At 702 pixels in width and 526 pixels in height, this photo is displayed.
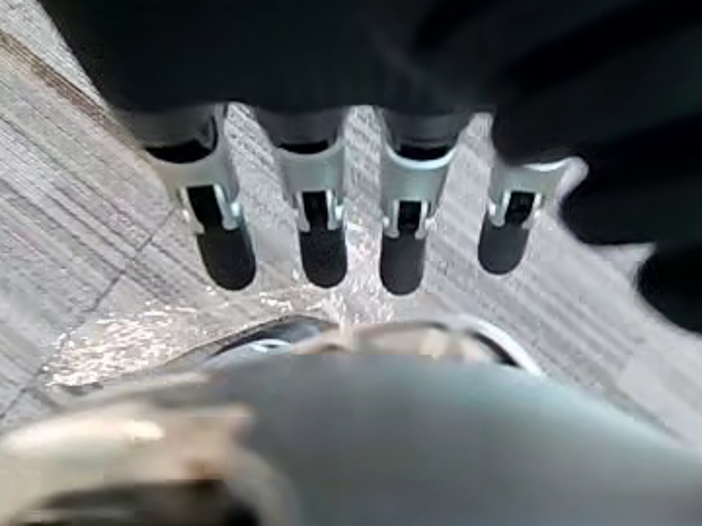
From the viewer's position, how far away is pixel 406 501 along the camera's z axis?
0.351ft

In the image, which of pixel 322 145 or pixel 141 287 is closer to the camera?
pixel 322 145

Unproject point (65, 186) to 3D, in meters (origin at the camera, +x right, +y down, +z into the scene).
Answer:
(-0.281, -0.073, 0.607)

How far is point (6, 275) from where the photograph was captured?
0.59 meters

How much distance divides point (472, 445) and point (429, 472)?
11 millimetres

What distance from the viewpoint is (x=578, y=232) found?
0.09 metres

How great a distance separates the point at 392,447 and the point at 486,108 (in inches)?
2.82

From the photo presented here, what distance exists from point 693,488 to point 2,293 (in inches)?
24.90

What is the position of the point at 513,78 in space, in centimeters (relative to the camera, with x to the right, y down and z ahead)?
(2.0, -2.3, 7.7)

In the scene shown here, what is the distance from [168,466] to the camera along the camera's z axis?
0.13 metres

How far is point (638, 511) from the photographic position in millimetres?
97

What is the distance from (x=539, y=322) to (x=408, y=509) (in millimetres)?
556

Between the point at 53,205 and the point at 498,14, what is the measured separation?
2.034 feet

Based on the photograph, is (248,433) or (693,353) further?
(693,353)

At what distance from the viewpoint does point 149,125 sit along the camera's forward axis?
0.12m

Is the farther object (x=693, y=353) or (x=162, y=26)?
(x=693, y=353)

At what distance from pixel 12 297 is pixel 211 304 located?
0.19 meters

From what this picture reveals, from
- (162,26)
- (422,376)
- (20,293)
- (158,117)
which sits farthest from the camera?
(20,293)

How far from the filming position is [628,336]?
0.63 metres

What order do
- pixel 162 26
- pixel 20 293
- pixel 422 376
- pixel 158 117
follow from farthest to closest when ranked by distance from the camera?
pixel 20 293 > pixel 422 376 > pixel 158 117 > pixel 162 26

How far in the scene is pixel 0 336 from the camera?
58.4 centimetres

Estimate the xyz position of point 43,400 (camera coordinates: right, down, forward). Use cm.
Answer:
(-30.2, 13.6, 57.8)

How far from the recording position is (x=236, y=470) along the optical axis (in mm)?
126
